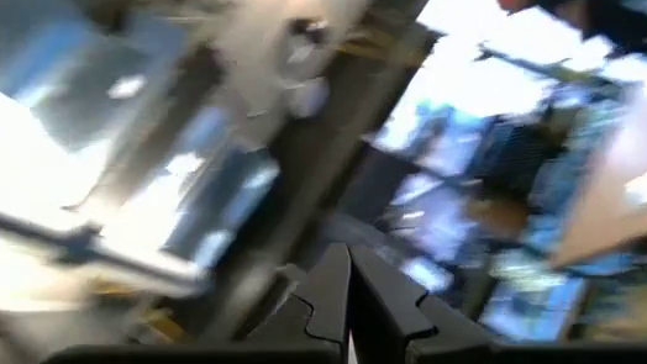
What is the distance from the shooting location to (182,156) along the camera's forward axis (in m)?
2.804

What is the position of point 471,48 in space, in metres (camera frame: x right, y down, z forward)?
(1.209, -1.093, 3.332)

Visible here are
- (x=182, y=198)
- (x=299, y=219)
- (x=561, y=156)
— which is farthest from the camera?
(x=299, y=219)

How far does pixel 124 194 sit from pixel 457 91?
8.657ft

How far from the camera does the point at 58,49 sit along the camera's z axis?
2044 mm

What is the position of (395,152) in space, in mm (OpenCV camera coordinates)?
(594, -242, 3329)

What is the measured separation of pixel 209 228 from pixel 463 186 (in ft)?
6.403

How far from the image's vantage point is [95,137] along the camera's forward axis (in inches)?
91.13

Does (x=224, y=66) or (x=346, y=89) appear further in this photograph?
(x=346, y=89)

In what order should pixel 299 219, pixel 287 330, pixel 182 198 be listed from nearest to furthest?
1. pixel 287 330
2. pixel 182 198
3. pixel 299 219

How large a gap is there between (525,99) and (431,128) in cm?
73.5

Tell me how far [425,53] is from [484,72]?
0.520 metres

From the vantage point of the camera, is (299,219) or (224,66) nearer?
(224,66)

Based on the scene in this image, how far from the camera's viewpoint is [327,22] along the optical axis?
11.532 ft

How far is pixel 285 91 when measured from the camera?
11.134 ft

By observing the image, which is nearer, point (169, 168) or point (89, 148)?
point (89, 148)

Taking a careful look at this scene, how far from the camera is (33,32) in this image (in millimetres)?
1939

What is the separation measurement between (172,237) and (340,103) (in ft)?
5.944

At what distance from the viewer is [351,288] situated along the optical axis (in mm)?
82

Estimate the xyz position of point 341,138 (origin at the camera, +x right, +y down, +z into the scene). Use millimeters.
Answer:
(153, -372, 3487)

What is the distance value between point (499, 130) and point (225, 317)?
8.337ft

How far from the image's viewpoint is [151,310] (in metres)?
3.007

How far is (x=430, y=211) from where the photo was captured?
3023 millimetres
